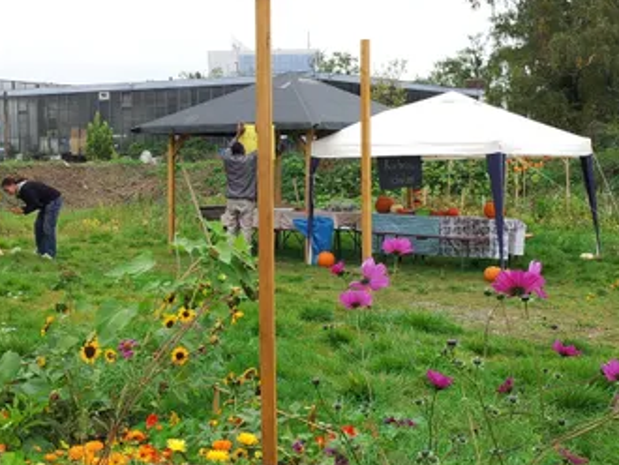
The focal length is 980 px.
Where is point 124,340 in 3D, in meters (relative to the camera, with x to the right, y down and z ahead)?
(-0.84, 0.49, 4.39)

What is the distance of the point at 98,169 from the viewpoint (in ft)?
95.8

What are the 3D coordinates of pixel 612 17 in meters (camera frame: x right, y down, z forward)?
(8.67, -6.16, 28.28)

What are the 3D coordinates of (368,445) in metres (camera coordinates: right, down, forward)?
(0.21, 0.77, 3.55)

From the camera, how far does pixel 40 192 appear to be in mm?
11103

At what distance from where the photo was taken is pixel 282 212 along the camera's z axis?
12.4 m

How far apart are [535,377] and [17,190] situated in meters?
7.67

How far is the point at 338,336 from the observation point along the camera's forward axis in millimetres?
6093

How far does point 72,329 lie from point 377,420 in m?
1.92

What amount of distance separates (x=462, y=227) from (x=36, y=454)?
8138 mm

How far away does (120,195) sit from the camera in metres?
27.6

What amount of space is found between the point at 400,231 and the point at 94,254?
12.4 ft

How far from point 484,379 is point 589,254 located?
7.40 m

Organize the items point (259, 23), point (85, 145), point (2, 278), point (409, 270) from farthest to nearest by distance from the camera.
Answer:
1. point (85, 145)
2. point (409, 270)
3. point (2, 278)
4. point (259, 23)

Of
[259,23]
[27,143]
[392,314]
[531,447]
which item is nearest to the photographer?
[259,23]

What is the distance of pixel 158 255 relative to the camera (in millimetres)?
11817

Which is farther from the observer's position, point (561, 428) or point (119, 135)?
point (119, 135)

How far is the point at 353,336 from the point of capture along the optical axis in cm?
612

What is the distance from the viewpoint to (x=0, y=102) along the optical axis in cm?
5041

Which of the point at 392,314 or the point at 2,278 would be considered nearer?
the point at 392,314

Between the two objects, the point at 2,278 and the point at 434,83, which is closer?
the point at 2,278

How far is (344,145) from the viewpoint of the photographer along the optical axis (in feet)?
38.2

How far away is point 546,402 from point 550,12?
25.7m
